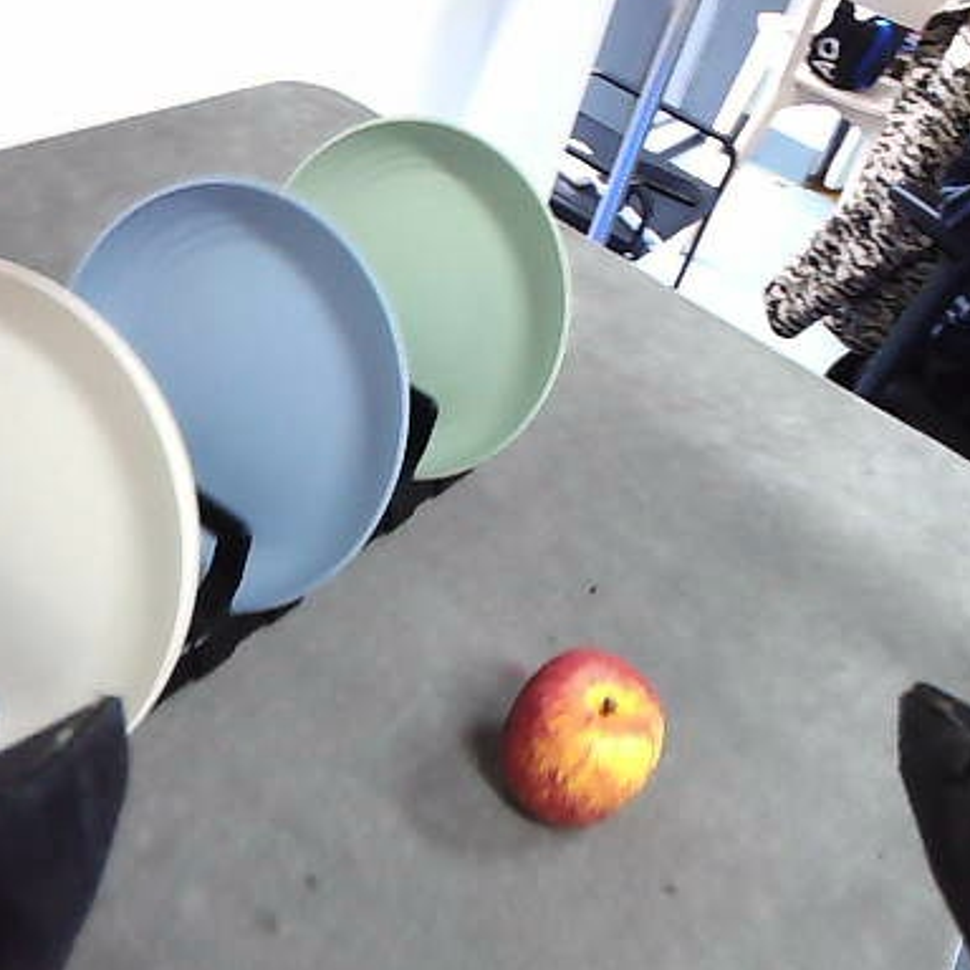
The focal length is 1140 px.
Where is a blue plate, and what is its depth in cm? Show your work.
Location: (253, 311)
Opposite edges: (177, 189), (356, 548)
Size in pixels = sqrt((356 - 177)^2 + (548 - 189)^2) = 401 px
Actual size ≈ 19.2 cm
Distance from the camera = focal length * actual size / size in pixels = 1140 * 19.2 / 401 = 54.6 cm
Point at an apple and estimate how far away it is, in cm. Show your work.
Location: (584, 728)
Opposite edges: (518, 801), (643, 676)
Size in pixels = sqrt((643 - 518)^2 + (801 - 676)^2) = 177 px
Actual size ≈ 8.2 cm
Distance from the camera = focal length * actual size / size in pixels = 1140 * 8.2 / 177 = 52.8 cm
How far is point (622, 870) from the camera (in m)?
0.536
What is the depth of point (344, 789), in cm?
52.2
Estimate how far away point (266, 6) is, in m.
0.988
